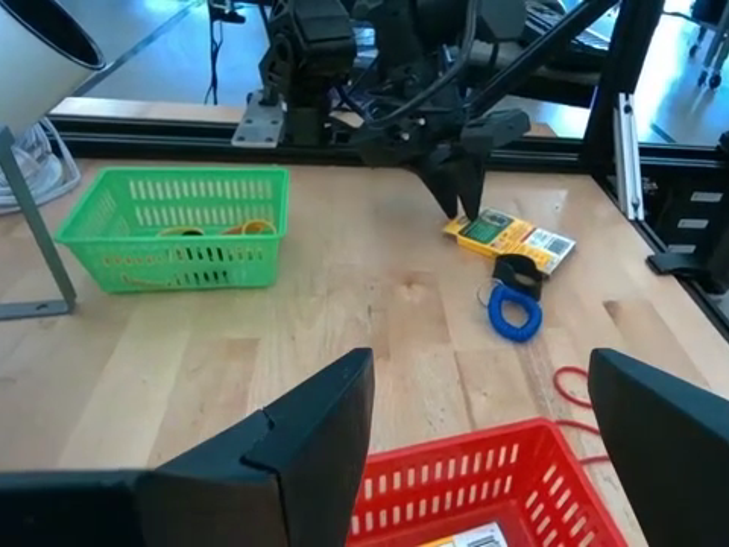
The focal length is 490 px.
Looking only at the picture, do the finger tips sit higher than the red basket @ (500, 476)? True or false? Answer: True
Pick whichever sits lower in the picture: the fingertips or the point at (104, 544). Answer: The point at (104, 544)
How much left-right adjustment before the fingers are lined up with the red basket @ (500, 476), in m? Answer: Right 0.022 m
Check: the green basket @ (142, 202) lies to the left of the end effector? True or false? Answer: True
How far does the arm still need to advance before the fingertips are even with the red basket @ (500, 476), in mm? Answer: 111 mm
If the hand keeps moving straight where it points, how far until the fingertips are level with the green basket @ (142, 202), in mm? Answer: 328 mm
